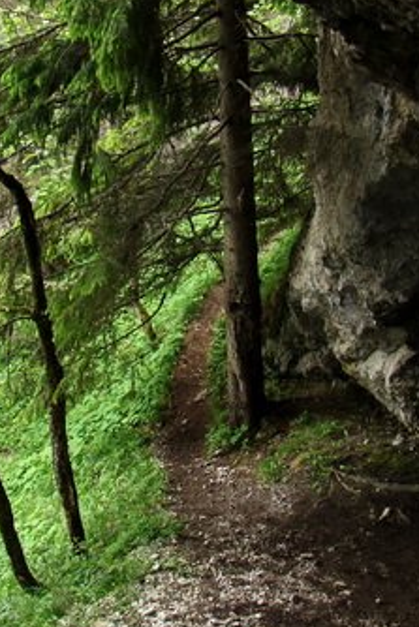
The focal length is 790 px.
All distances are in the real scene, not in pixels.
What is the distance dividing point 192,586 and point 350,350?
3.75m

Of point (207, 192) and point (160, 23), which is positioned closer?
point (160, 23)

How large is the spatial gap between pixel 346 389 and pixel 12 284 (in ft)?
15.8

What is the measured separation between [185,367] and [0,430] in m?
5.17

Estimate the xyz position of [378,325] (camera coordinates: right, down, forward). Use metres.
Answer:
(2.04, 0.14, 9.65)

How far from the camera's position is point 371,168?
335 inches

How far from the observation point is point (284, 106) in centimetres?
1127

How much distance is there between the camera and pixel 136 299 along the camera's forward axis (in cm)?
1019

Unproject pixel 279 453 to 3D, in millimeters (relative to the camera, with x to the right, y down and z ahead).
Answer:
(881, 1781, 10201)

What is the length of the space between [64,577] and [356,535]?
3362 millimetres

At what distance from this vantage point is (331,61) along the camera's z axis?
8.89 meters

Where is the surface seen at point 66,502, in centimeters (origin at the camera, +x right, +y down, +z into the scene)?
(-176, 231, 971)

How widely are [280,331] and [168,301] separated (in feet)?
20.3

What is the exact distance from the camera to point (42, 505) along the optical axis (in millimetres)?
12764

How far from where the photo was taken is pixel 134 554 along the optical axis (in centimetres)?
885

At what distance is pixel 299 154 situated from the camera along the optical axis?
10416 mm

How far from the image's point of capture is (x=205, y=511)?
9.52m

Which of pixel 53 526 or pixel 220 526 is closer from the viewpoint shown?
pixel 220 526

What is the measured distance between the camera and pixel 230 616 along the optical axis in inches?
279

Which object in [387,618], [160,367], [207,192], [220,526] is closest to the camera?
[387,618]

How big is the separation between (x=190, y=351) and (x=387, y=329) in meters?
5.77

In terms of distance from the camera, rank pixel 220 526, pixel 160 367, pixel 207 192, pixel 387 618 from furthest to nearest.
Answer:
1. pixel 160 367
2. pixel 207 192
3. pixel 220 526
4. pixel 387 618
